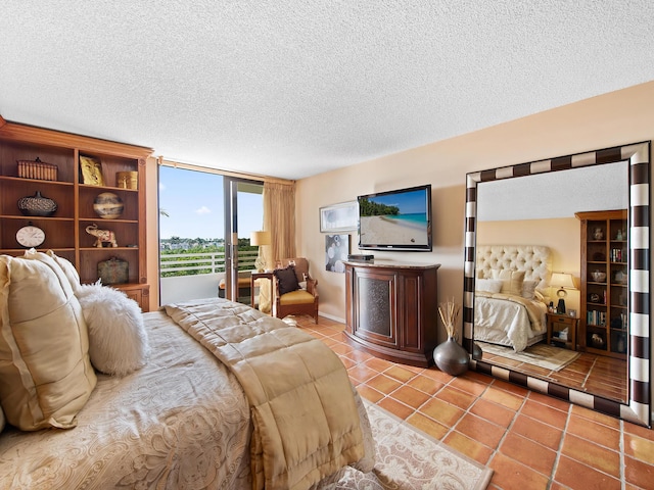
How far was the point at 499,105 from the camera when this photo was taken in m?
2.25

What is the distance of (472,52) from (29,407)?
252 centimetres

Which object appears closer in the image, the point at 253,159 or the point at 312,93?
the point at 312,93

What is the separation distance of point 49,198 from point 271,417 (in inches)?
137

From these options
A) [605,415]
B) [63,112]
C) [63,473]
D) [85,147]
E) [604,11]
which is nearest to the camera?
[63,473]

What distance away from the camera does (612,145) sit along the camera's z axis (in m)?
2.05

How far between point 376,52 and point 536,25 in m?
0.82

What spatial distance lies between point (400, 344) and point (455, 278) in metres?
0.92

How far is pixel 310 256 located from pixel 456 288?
2492 mm

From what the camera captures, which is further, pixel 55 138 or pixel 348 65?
pixel 55 138

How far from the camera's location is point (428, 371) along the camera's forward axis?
271 centimetres

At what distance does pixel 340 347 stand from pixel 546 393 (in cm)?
194

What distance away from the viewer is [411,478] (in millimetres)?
1479

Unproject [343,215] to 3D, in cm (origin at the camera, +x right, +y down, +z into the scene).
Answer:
(25, -44, 411)

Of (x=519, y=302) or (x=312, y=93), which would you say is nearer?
(x=312, y=93)

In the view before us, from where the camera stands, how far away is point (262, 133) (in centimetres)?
279

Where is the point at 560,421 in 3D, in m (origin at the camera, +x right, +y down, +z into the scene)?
(1.65, 1.24, 1.94)

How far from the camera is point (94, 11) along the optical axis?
1331mm

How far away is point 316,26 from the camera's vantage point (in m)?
1.43

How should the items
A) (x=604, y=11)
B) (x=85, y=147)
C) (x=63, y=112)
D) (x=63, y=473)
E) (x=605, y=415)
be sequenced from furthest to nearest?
(x=85, y=147) > (x=63, y=112) > (x=605, y=415) > (x=604, y=11) > (x=63, y=473)

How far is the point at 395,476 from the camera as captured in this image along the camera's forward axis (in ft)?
4.90

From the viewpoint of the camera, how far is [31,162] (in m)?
2.73

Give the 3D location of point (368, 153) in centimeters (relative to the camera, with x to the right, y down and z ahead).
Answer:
(52, -116, 348)
